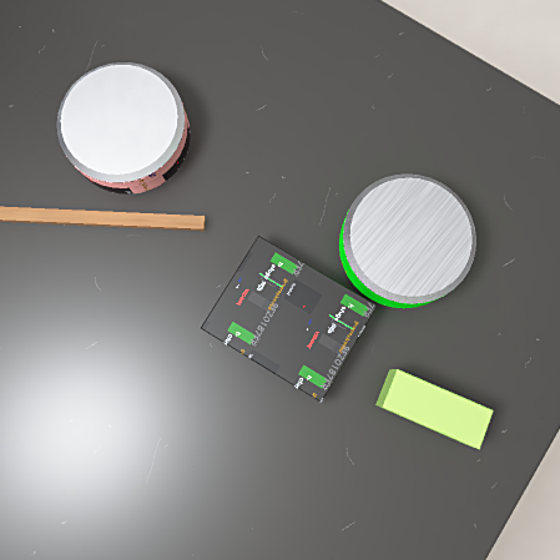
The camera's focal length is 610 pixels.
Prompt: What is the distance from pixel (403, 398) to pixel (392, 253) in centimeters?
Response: roughly 9 centimeters

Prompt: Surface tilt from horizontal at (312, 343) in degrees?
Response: roughly 0°

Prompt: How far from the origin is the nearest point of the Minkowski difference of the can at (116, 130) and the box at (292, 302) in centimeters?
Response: roughly 8 centimeters

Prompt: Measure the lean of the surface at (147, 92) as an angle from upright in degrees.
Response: roughly 90°

